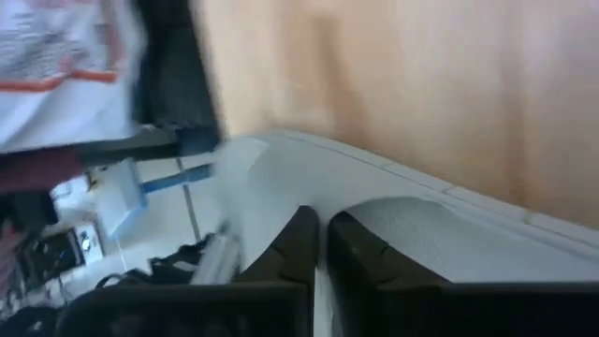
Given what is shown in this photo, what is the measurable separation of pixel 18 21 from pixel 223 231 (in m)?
0.509

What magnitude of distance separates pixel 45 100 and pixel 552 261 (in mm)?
667

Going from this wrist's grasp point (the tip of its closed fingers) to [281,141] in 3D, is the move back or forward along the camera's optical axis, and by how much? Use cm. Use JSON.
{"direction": "forward", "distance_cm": 5.2}

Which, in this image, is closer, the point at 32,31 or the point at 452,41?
the point at 452,41

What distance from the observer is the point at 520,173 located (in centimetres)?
11.7

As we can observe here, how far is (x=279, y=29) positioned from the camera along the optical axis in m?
0.176

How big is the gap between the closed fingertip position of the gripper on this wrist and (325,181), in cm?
2.0

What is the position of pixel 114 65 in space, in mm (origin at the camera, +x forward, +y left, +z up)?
(498, 301, 166)

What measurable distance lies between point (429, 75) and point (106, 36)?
53.0cm

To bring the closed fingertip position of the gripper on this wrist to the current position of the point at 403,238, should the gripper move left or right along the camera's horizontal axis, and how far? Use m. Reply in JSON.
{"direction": "right", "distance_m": 0.032}

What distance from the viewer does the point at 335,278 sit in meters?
0.091

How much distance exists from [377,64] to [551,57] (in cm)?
6.5

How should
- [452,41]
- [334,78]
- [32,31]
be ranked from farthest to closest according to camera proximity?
1. [32,31]
2. [334,78]
3. [452,41]

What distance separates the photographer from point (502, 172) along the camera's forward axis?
0.121m

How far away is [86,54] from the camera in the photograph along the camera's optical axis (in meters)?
0.490

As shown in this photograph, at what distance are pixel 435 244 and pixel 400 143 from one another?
0.162ft

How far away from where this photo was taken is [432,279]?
0.060 m

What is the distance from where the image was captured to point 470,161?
12.8 cm

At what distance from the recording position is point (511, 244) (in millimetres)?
108

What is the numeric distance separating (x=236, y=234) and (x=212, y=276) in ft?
0.119

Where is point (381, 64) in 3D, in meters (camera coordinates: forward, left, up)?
(0.143, -0.039, 0.048)

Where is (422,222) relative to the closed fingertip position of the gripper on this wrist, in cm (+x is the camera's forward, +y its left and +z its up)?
(1.0, -3.8, -0.4)

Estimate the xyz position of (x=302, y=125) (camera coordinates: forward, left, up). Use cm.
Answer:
(18.1, -0.3, 2.4)

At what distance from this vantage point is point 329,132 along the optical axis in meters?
0.170

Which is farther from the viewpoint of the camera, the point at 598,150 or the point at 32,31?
the point at 32,31

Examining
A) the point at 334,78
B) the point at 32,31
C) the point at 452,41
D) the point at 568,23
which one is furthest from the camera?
the point at 32,31

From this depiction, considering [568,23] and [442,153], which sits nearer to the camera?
[568,23]
